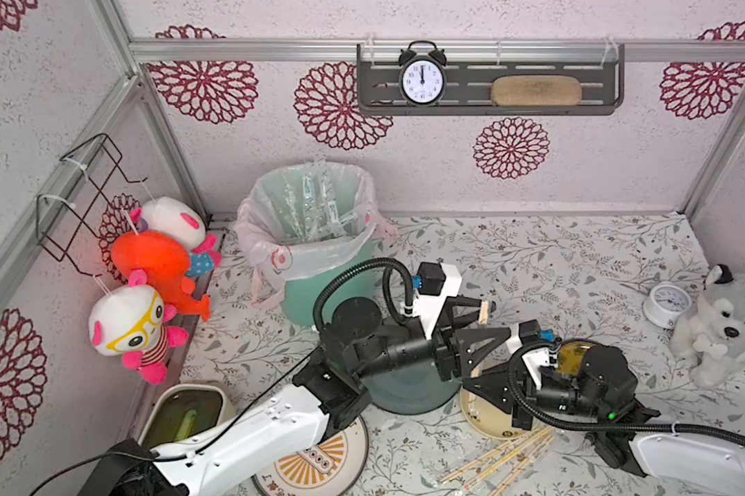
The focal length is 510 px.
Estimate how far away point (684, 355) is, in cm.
98.3
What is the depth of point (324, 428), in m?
0.58
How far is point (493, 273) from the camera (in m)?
1.13
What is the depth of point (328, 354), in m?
0.61
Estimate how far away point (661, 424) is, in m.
0.63
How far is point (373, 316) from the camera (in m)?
0.58
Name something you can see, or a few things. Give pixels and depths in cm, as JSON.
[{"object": "white pink plush doll", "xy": [203, 249], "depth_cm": 103.0}, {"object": "small white round gauge", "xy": [666, 302], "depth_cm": 103.1}, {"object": "pile of wrapped chopsticks", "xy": [477, 481], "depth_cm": 84.5}, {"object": "husky plush toy", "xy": [720, 334], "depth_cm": 85.6}, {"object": "green trash bin with bag", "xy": [299, 217], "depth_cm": 94.4}, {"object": "red orange plush toy", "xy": [176, 286], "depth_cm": 98.2}]
